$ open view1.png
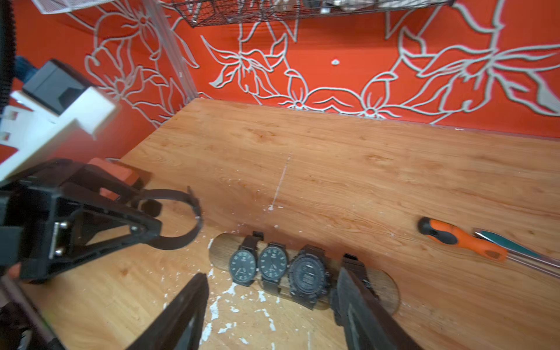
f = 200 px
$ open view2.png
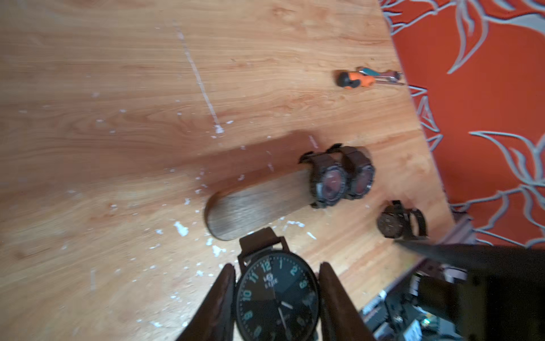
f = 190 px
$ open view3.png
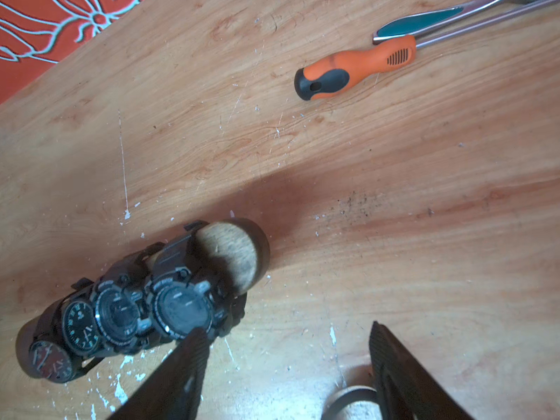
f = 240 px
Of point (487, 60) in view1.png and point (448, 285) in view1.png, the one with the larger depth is point (487, 60) in view1.png.
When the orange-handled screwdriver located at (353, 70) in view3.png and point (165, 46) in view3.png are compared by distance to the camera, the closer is the orange-handled screwdriver located at (353, 70) in view3.png.
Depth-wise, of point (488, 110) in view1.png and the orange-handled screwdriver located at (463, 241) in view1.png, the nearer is the orange-handled screwdriver located at (463, 241) in view1.png.
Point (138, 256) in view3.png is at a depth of 179 mm.
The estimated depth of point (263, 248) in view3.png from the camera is 164 mm.
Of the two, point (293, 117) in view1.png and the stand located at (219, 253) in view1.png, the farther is point (293, 117) in view1.png.
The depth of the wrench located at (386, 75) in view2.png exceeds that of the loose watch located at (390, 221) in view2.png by 120 mm.
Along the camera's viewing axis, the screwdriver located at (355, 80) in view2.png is 404 mm out.
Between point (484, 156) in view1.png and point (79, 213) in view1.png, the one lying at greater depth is point (484, 156) in view1.png.
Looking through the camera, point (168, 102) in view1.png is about 808 mm away.
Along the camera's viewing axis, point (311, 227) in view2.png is 328 mm out.
